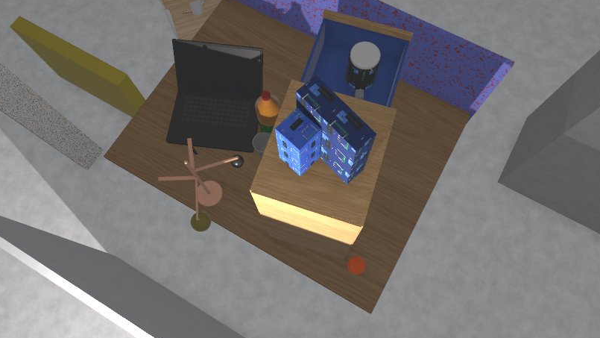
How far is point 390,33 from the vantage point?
4.140ft

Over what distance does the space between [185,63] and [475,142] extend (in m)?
1.591

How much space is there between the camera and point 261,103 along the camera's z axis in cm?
152.1

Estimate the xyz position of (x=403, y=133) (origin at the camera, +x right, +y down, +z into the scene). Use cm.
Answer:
(40.6, -13.7, 177.4)

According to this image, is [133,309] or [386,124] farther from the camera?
[133,309]

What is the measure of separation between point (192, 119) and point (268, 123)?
0.369 metres

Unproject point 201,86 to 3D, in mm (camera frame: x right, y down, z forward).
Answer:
(-394, -331, 1814)

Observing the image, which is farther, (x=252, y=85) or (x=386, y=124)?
(x=252, y=85)

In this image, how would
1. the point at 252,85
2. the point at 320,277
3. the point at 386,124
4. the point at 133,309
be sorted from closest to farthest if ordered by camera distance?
the point at 386,124, the point at 133,309, the point at 320,277, the point at 252,85

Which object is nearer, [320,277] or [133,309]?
[133,309]

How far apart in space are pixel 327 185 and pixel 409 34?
492mm

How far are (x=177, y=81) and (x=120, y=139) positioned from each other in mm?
317

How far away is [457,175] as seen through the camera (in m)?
2.407

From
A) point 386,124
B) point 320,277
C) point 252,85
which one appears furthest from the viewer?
point 252,85

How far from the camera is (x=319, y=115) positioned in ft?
2.987

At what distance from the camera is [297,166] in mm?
1049

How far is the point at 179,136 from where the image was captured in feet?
5.811

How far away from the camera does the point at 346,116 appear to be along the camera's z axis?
2.975ft

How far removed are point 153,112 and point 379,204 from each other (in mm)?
959

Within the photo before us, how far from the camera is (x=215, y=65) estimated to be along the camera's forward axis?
68.88 inches

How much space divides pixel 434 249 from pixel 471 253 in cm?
18.2

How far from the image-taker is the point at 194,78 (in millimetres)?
1797

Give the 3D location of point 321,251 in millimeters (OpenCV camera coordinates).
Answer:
(75, 286, 1581)
